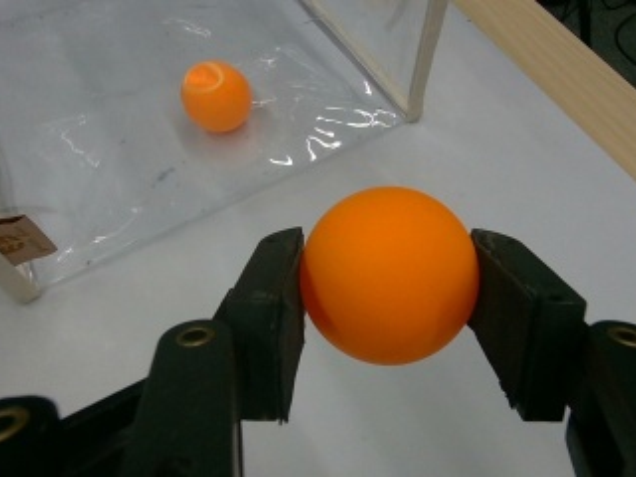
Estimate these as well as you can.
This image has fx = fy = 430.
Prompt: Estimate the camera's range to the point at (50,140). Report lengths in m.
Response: 0.268 m.

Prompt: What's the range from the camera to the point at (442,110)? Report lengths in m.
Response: 0.287 m.

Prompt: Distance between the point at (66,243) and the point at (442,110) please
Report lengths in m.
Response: 0.240 m.

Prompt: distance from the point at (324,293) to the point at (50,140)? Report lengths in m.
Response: 0.258 m.

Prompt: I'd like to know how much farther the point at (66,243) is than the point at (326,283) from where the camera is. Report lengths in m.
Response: 0.163 m.

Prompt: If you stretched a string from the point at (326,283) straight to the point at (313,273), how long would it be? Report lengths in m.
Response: 0.004 m.

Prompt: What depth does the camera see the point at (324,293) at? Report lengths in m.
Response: 0.077 m.

